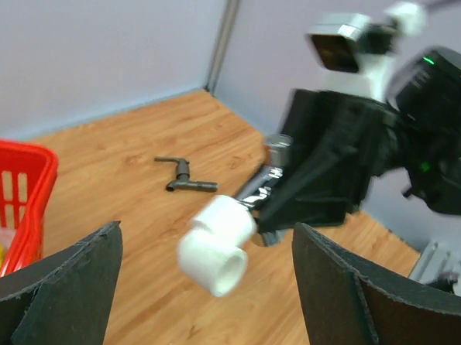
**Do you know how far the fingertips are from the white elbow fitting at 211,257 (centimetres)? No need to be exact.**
6 centimetres

